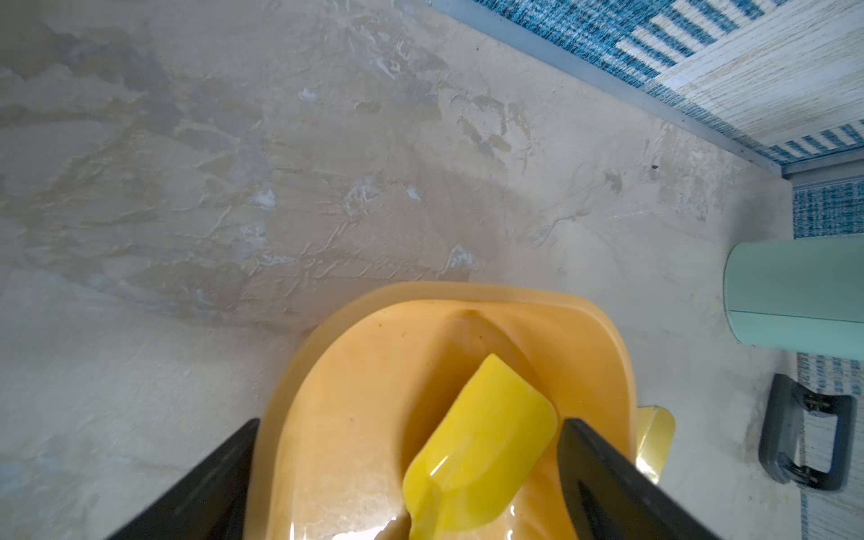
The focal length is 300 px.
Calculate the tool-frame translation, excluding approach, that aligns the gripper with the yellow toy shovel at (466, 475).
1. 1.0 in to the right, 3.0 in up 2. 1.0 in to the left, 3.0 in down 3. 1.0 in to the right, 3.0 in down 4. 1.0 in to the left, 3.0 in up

3.

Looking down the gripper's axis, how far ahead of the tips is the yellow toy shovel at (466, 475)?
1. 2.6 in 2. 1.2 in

2.

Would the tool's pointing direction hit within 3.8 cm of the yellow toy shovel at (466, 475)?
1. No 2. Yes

1.

